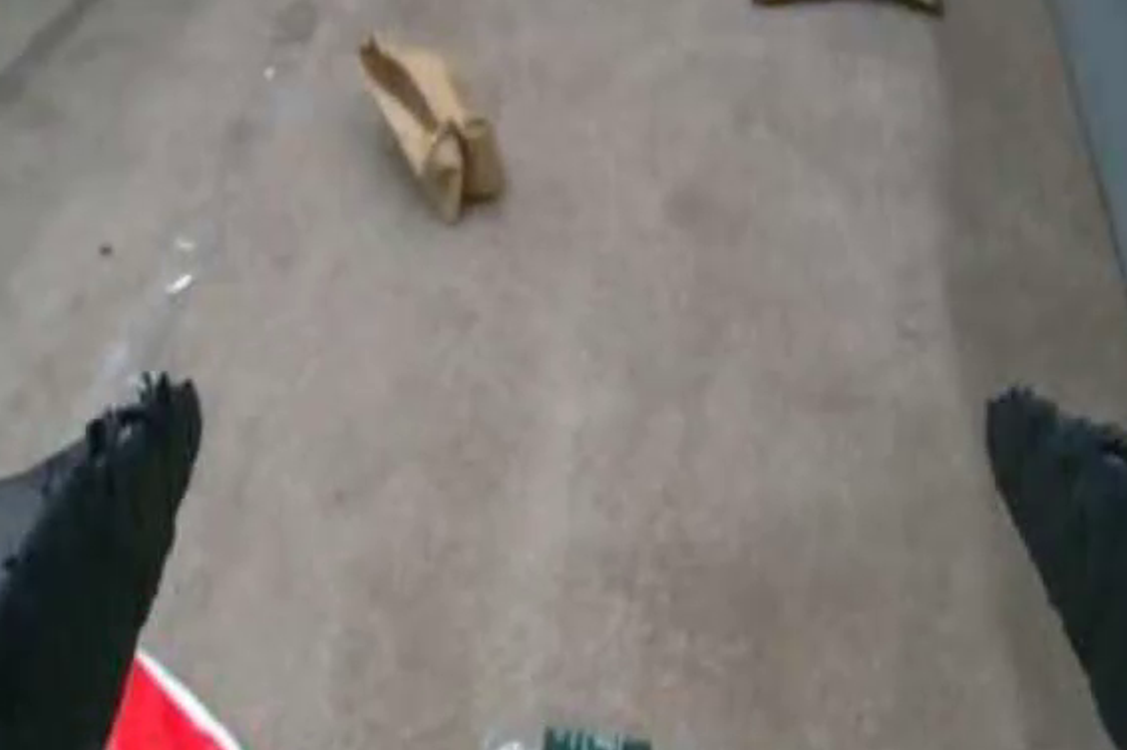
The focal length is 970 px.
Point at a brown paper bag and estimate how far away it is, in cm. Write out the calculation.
Location: (447, 142)
Opposite edges: (396, 138), (465, 102)
Size in pixels = sqrt((465 - 396)**2 + (138 - 102)**2) = 78 px
True size ~ 6.4 cm
Distance = focal length * true size / size in pixels = 970 * 6.4 / 78 = 79.6 cm
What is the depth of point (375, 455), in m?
0.686
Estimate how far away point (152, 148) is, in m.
0.950
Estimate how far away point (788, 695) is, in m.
0.552
